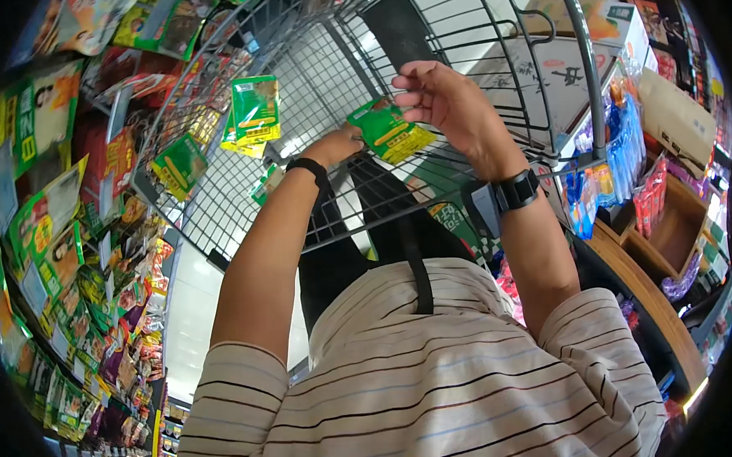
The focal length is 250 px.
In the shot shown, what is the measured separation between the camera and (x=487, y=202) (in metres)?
0.252

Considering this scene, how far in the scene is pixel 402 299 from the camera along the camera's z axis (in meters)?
0.325

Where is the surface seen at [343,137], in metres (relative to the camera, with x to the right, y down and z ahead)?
(-0.042, -0.170, 0.449)

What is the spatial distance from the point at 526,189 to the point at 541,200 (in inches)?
1.15

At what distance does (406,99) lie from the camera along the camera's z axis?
0.881 ft

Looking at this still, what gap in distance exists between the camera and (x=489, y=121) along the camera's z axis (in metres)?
0.231

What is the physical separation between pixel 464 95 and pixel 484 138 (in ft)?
0.171

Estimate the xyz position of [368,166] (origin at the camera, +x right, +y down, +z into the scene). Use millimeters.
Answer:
(6, -153, 613)

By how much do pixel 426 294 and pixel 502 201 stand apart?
15.4 cm

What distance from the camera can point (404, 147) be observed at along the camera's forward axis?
58.5 cm

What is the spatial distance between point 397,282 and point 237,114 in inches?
21.47

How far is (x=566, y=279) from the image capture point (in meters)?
0.234

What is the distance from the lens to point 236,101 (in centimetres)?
50.9

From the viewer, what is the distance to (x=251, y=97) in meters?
0.527

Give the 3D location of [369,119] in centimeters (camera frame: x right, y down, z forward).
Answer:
(1.2, -28.6, 62.5)

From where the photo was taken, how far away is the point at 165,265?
106.6cm

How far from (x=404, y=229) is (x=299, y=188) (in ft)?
0.650
